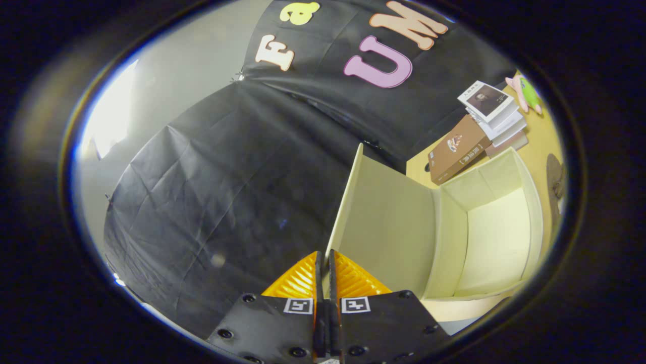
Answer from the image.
how far between the brown cardboard carton at (456, 149) and the point at (439, 182)
It comes to 16 cm.
What's the depth of the brown cardboard carton at (456, 149) in this frame?
Around 42 cm.
40 cm — is the point at (204, 160) closer than that to the camera?
No
